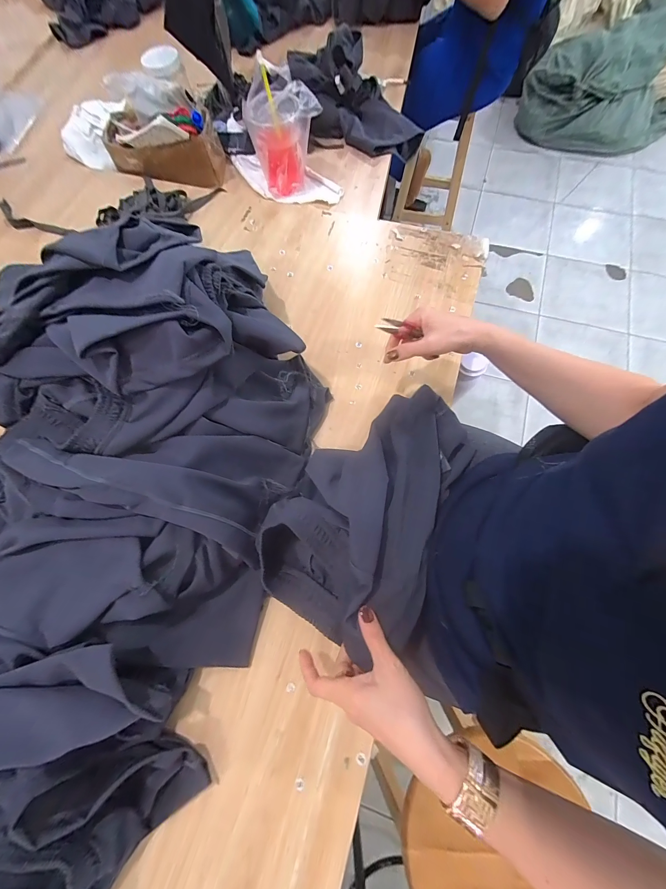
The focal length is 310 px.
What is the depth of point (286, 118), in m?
0.608
